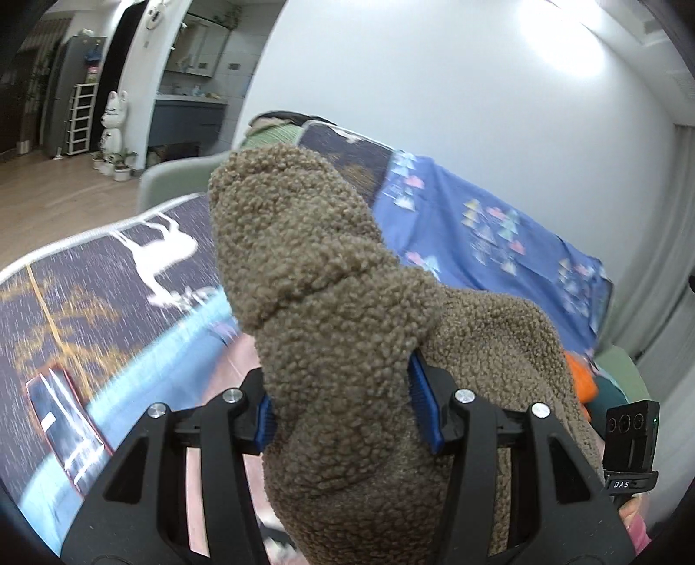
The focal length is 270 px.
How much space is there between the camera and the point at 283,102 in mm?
1263

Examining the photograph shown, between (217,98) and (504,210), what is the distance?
3.203 m

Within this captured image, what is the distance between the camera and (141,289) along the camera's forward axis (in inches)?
14.01

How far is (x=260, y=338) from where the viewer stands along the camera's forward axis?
8.4cm

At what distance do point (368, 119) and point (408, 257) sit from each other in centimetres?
74.6

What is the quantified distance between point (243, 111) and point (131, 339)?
159.4 centimetres

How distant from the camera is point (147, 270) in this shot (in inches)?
15.59

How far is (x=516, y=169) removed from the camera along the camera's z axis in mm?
1072

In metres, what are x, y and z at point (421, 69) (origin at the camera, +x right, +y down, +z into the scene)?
(0.374, -1.054, 1.019)

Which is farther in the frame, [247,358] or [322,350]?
[247,358]

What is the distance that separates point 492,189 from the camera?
1.132m

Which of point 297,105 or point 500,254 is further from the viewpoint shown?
point 297,105

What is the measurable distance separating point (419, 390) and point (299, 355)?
42 mm

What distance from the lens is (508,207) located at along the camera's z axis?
1063 millimetres

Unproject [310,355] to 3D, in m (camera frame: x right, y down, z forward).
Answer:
(-0.011, 0.025, 0.080)

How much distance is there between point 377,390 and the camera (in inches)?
3.17

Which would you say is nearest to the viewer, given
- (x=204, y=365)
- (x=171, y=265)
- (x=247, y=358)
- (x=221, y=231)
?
(x=221, y=231)

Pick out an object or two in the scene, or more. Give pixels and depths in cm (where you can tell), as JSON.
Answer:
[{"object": "blue patterned sheet", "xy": [478, 217], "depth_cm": 107.4}, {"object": "thick brown fleece garment", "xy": [330, 296], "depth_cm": 8.4}, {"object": "phone", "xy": [65, 430]}]
